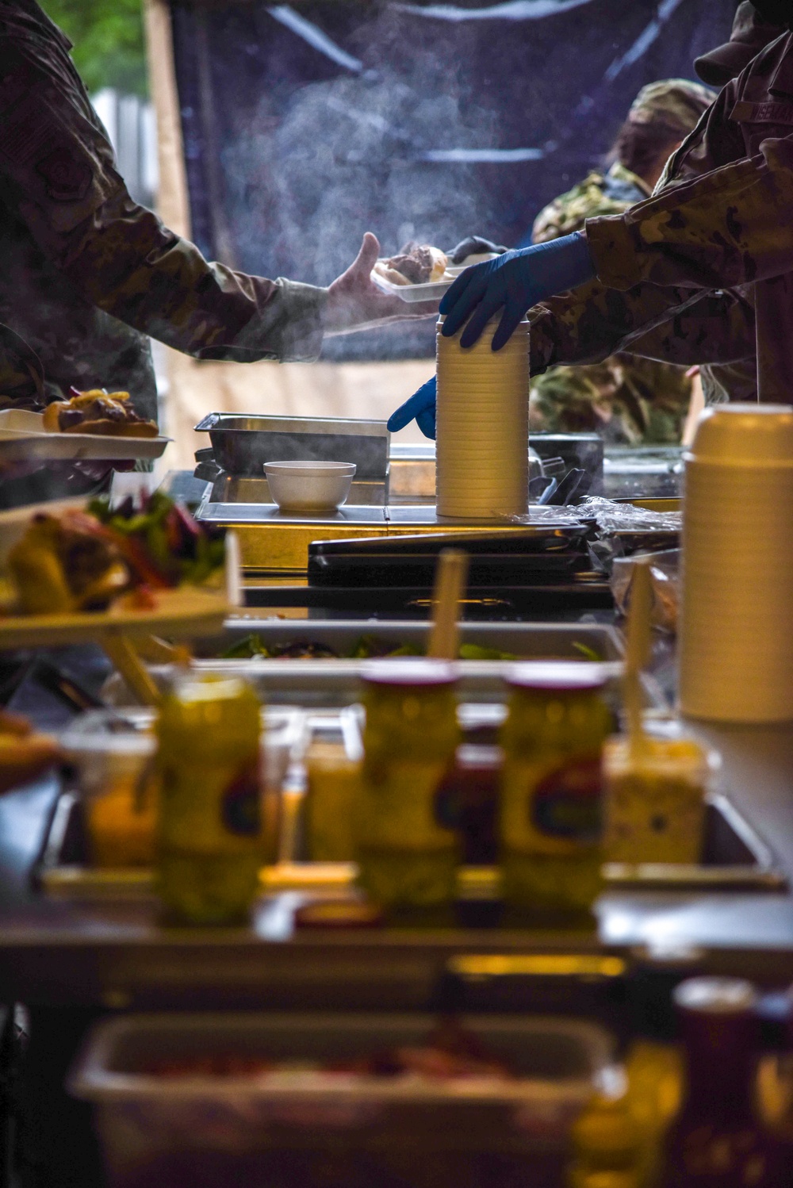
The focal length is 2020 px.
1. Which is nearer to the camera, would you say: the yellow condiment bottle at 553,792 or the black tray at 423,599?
the yellow condiment bottle
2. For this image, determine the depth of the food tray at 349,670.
1.79 meters
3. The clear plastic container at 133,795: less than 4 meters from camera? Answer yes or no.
yes
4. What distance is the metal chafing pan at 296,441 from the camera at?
2.78 meters
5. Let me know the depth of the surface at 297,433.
2.77 meters
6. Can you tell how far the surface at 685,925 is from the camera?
1.47 meters
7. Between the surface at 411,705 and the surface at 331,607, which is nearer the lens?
the surface at 411,705
